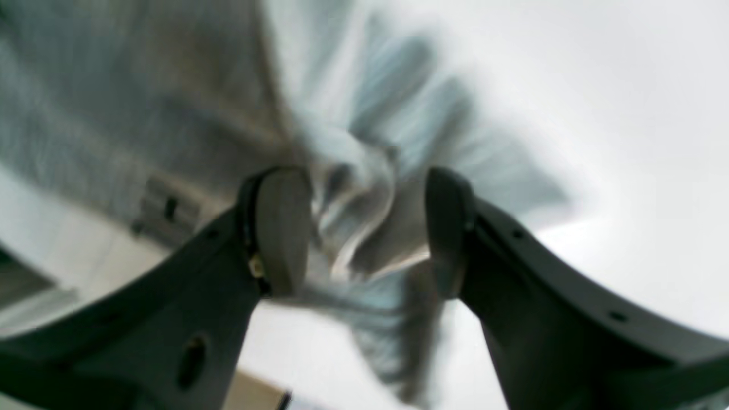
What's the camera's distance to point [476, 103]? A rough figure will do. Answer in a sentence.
Point [476, 103] lies at roughly 0.15 metres from the camera.

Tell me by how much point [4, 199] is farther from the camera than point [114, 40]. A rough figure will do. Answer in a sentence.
The distance from the camera to point [4, 199] exceeds that to point [114, 40] by 0.05 metres.

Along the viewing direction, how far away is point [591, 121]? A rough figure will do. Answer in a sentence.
From the lens, point [591, 121] is about 0.15 metres away.

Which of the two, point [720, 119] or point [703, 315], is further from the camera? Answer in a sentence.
From the camera's viewpoint, the farther of point [720, 119] and point [703, 315] is point [703, 315].

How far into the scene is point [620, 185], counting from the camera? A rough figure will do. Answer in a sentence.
Along the camera's viewing axis, point [620, 185] is 0.16 metres out.

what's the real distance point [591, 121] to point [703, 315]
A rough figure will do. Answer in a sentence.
As the crow flies, point [591, 121] to point [703, 315] is 0.13 metres.

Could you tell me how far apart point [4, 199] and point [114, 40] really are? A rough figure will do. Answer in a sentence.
The Euclidean distance from point [4, 199] to point [114, 40] measures 0.14 metres.

